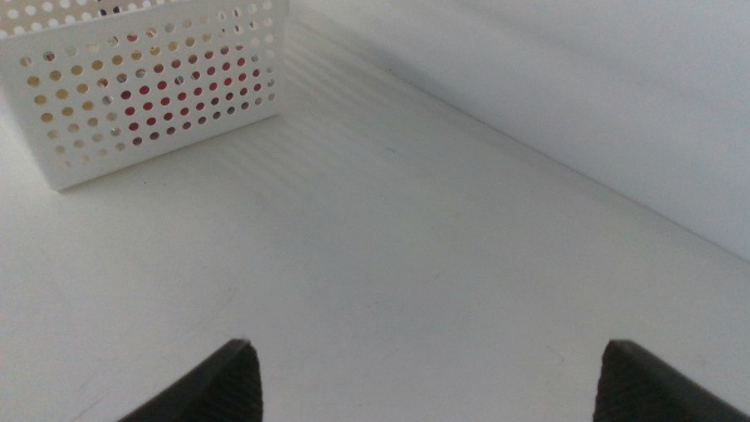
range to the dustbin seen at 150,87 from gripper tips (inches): 18
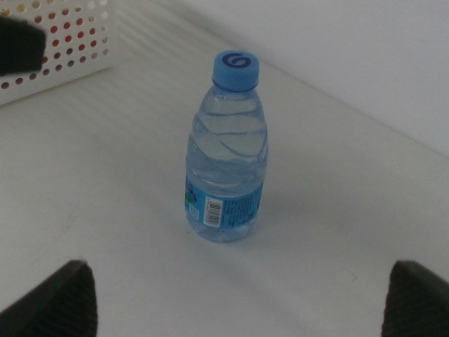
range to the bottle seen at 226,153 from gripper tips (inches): 10
